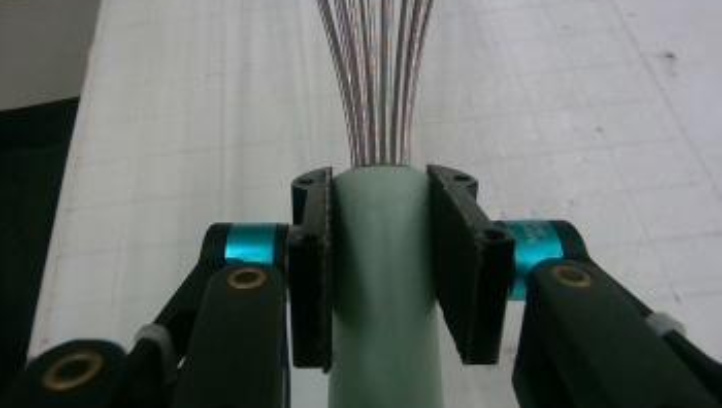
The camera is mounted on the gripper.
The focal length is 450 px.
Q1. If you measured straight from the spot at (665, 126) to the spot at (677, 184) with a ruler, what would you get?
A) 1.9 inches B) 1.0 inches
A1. B

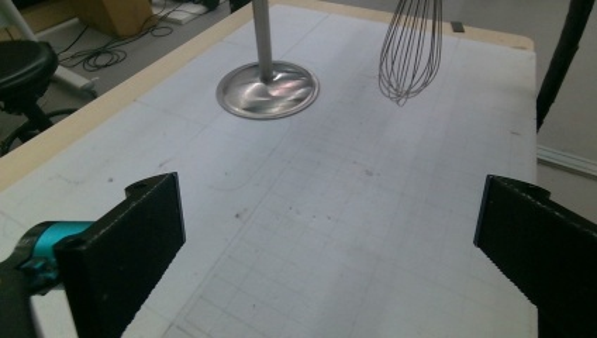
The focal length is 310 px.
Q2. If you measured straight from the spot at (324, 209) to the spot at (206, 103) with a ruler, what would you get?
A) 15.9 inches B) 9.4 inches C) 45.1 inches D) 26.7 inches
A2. B

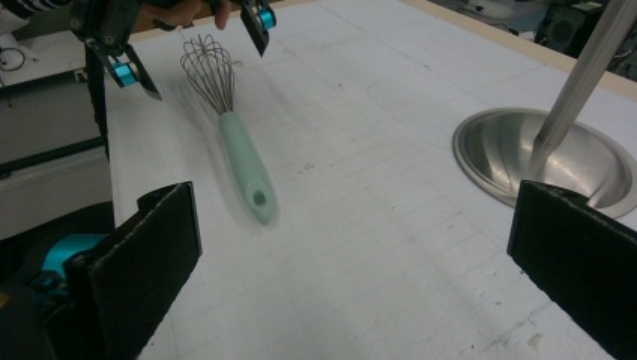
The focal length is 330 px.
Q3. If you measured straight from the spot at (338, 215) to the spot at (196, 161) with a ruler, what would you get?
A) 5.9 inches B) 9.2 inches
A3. A

